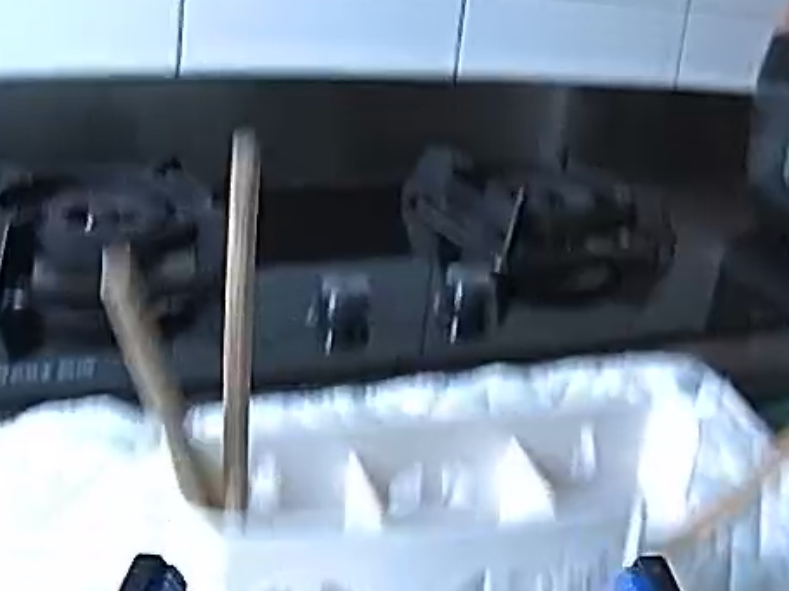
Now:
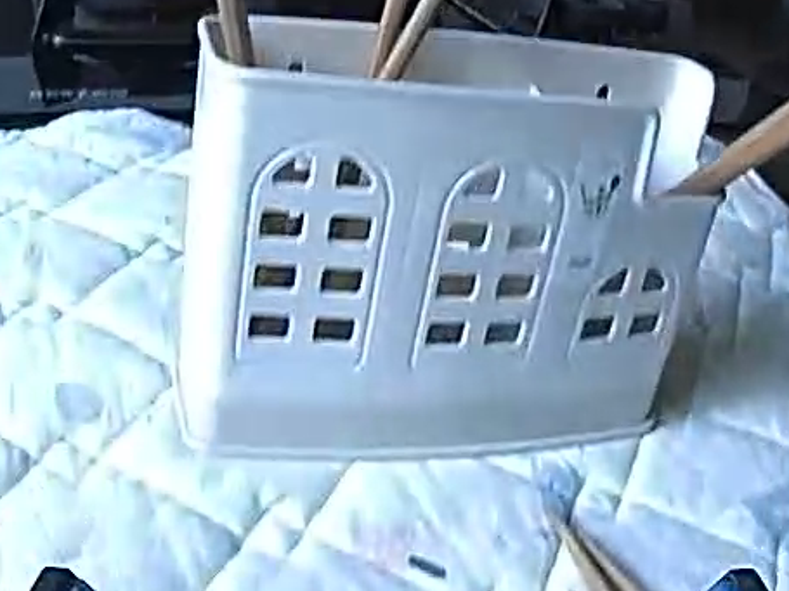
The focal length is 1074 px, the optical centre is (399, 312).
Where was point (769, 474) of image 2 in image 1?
out of view
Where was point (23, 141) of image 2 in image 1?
out of view
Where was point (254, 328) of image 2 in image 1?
out of view
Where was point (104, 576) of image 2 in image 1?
out of view
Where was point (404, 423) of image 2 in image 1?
out of view
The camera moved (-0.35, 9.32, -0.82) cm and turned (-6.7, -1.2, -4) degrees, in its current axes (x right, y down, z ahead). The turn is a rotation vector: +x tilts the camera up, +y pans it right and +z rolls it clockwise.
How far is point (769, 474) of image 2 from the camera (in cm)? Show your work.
In image 1: out of view, so can't triangulate
Estimated depth ~ 42.0 cm
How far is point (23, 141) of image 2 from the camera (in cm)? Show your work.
In image 1: out of view, so can't triangulate
Estimated depth ~ 59.0 cm
